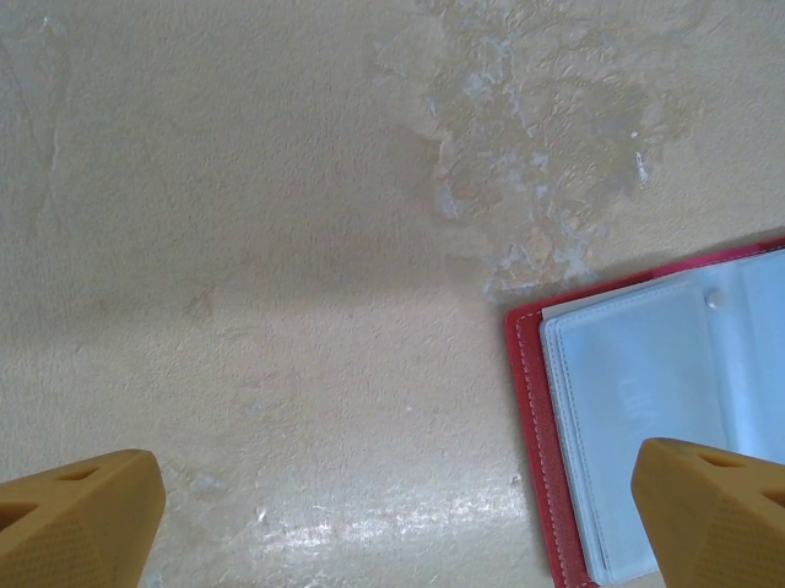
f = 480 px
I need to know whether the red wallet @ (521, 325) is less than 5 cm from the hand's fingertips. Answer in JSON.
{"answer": false}
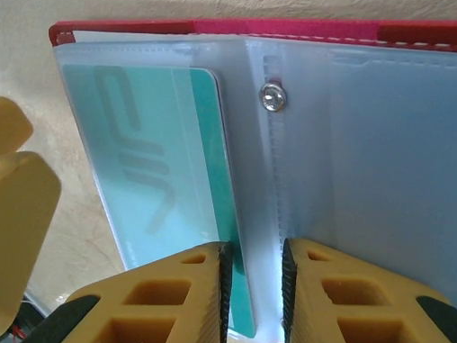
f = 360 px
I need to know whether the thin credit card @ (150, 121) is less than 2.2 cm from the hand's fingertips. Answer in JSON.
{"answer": false}
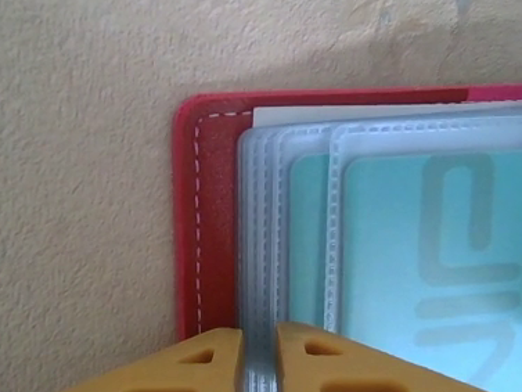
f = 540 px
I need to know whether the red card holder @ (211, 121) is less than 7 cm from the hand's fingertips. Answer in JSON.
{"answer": true}
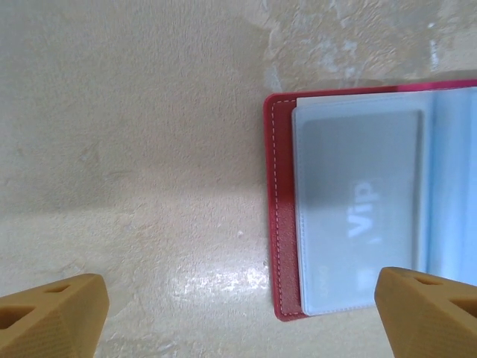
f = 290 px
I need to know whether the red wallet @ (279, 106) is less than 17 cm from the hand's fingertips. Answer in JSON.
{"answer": true}
